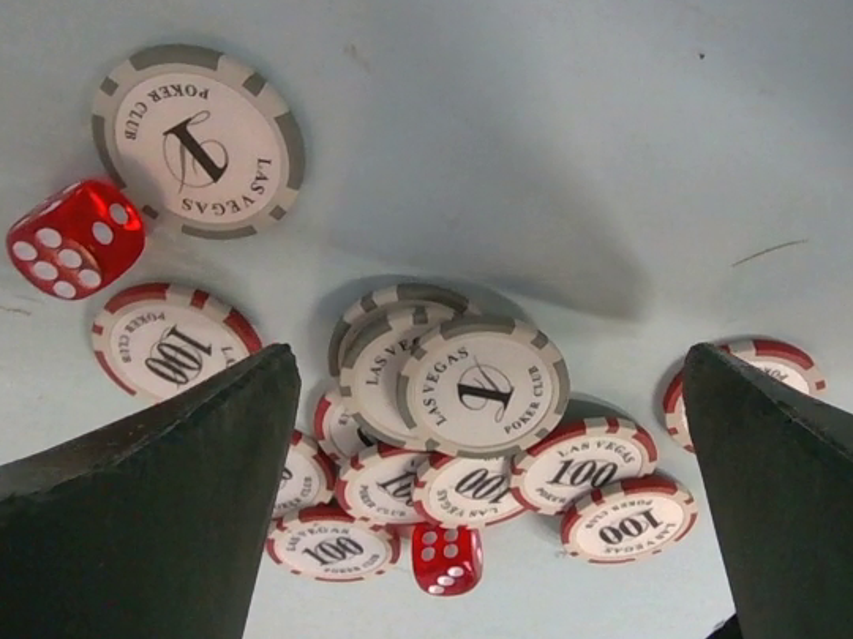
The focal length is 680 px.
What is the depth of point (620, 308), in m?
0.155
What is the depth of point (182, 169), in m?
0.133
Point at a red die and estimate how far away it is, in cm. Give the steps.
Position in the image: (75, 240)
Edges: (47, 200), (109, 281)
Span in pixels = √((109 − 47)² + (281 − 200)²) = 102 px
Physical span ≈ 1.9 cm
Distance = focal length × physical span ÷ span in pixels = 680 × 1.9 ÷ 102 = 12.7 cm
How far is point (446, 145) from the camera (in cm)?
13.3
